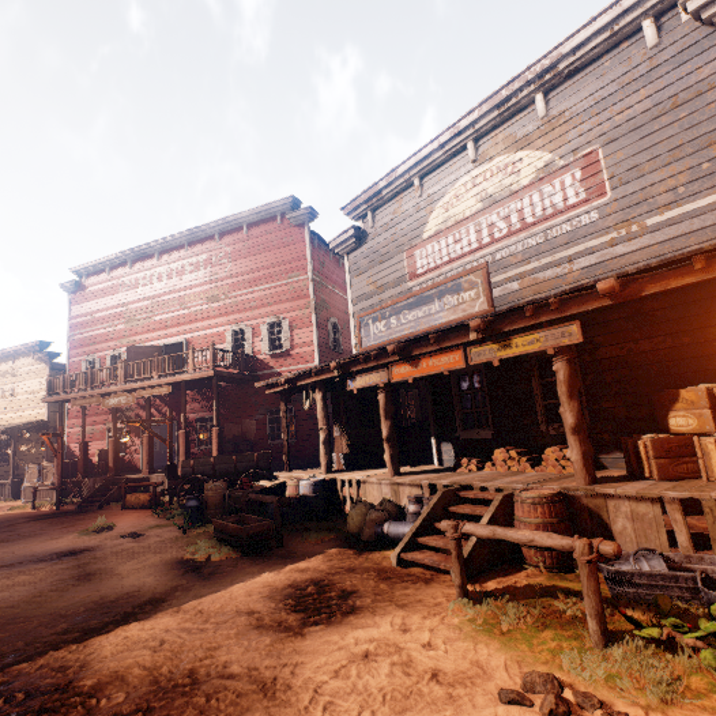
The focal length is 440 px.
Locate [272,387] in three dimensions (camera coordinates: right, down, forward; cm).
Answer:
(-261, 86, 1310)

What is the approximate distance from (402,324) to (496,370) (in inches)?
92.9

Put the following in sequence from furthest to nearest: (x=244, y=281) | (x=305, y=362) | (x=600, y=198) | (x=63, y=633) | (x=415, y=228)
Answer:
(x=244, y=281) > (x=305, y=362) > (x=415, y=228) > (x=600, y=198) > (x=63, y=633)

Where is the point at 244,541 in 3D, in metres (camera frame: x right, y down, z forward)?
(-2.10, 3.34, 7.94)

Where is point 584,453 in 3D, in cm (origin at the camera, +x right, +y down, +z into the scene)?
(323, 136, 645)

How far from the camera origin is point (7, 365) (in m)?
26.2

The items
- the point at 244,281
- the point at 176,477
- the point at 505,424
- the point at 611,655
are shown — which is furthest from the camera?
the point at 244,281

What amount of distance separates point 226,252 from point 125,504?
12175mm

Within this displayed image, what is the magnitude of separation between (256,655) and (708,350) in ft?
24.4

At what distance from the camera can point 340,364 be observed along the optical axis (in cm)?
1033

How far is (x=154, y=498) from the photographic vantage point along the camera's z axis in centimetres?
1480

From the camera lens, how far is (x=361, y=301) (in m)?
13.2

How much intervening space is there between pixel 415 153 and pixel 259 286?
1114 cm

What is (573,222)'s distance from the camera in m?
8.44

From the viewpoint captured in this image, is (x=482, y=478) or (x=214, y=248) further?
(x=214, y=248)

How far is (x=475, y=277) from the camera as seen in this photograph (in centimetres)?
771

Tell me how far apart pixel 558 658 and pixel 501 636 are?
58 centimetres

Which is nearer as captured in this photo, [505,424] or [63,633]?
[63,633]

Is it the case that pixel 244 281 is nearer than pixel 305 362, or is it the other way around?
pixel 305 362

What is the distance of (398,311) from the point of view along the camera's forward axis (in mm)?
9159

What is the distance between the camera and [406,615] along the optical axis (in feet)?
16.3

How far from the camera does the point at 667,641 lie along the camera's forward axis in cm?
396

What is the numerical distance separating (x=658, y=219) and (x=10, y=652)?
10.7 meters
